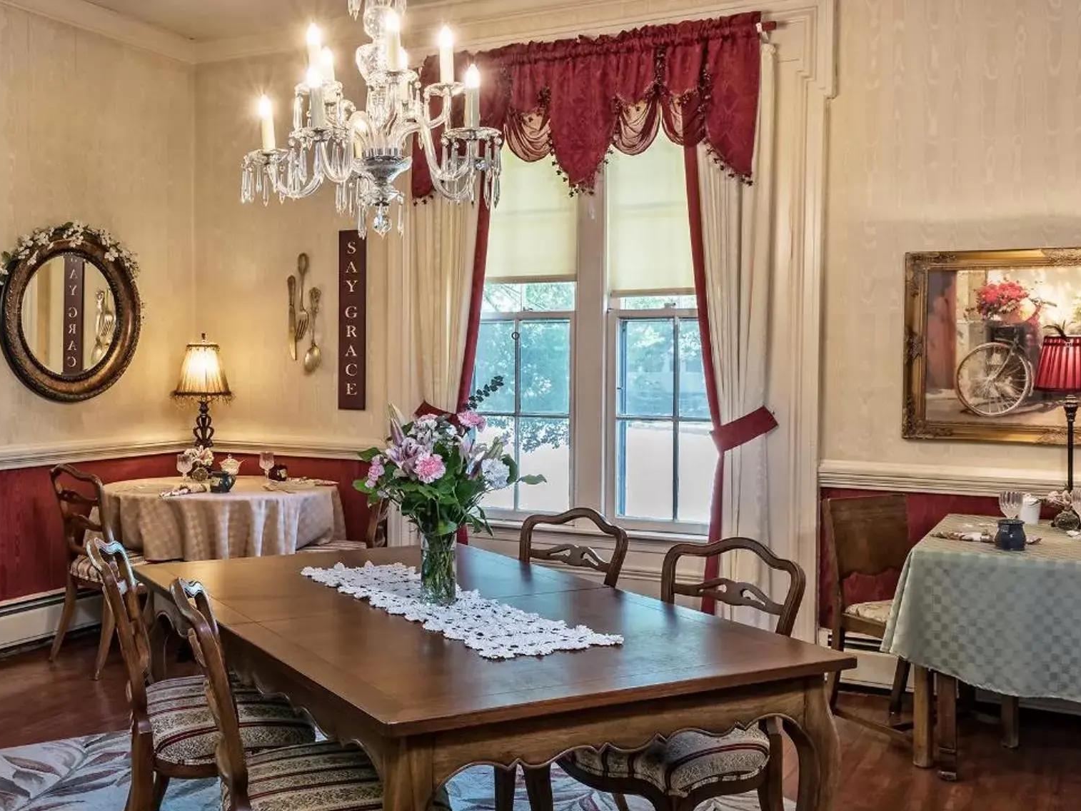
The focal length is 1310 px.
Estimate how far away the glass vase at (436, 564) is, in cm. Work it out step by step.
Edge pixels: (438, 533), (439, 604)
Actual span ≈ 18.6 cm
Apparent span = sqrt((439 - 438)^2 + (604 - 533)^2) = 71 px
Depth = focal length * actual span / apparent span = 1310 * 18.6 / 71 = 343.2 cm
